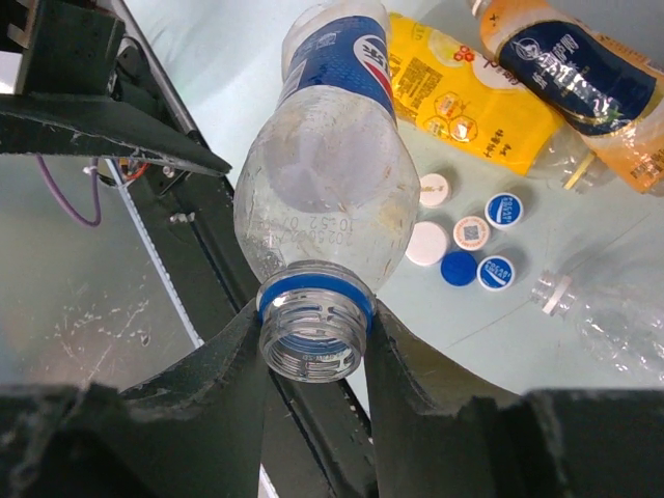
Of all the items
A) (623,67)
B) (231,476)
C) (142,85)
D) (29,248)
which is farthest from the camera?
(29,248)

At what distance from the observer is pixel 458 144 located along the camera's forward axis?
365 mm

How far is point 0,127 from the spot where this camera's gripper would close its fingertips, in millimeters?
136

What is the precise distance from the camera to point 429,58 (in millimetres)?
358

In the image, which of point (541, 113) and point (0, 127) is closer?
point (0, 127)

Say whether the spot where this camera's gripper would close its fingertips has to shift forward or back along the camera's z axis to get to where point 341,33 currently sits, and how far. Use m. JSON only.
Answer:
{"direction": "forward", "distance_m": 0.043}

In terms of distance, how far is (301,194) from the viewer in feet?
0.446

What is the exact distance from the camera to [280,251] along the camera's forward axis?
0.136 meters

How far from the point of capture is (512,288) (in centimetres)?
37.4

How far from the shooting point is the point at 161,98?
20.71 inches

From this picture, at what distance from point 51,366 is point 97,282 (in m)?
0.138

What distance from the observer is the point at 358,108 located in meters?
0.151

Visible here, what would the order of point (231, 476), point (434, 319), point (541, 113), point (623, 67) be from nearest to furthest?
point (231, 476) < point (623, 67) < point (541, 113) < point (434, 319)

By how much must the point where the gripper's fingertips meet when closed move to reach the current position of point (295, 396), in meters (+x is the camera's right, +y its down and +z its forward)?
(-0.031, 0.128, 0.290)

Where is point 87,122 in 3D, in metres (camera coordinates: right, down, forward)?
(-0.102, -0.053, 0.183)

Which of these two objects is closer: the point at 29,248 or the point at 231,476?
the point at 231,476

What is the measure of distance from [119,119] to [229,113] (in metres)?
0.308

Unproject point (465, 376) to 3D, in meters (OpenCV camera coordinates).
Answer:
(0.024, 0.023, 0.082)

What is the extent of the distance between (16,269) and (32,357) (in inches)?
5.13

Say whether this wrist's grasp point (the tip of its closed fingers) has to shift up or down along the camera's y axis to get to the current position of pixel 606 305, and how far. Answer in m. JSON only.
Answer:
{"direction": "down", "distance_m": 0.025}

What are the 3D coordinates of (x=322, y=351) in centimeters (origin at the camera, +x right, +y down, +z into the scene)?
(-0.3, 2.7, 11.8)

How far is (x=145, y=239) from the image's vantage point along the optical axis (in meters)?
0.528

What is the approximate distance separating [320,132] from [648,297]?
12.44 inches

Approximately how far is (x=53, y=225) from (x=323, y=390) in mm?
441

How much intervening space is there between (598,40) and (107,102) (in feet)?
1.038

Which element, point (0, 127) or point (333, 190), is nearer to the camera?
point (333, 190)

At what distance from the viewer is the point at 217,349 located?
9.6cm
